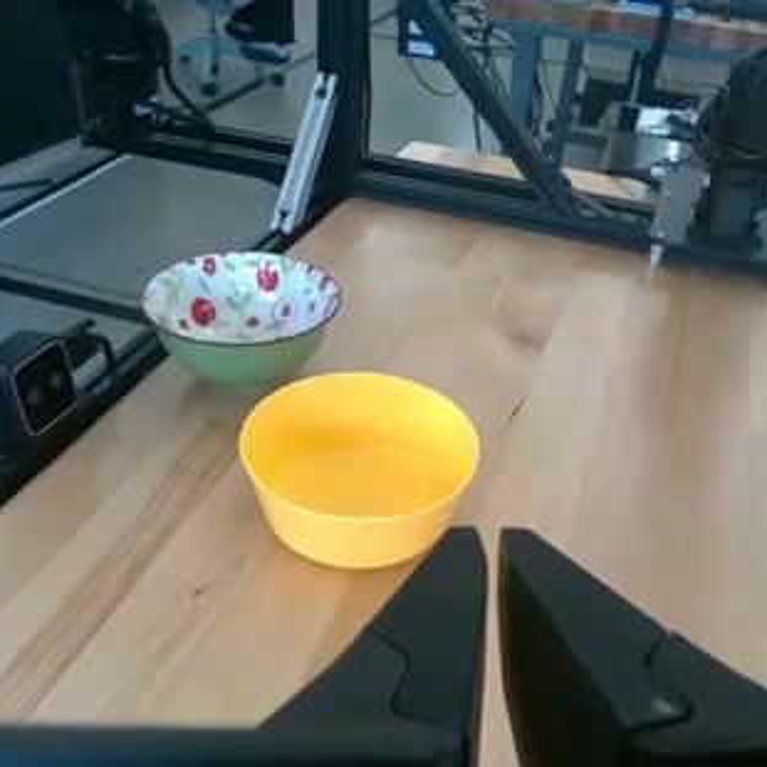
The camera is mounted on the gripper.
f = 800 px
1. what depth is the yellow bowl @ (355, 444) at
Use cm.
39.8 cm.
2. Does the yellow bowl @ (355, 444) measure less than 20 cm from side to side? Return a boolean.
True
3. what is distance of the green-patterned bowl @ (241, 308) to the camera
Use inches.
17.4 in.
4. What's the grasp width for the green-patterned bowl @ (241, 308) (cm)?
9.5 cm.
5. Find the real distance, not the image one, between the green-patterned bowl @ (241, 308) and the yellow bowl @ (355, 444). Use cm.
11.0 cm.
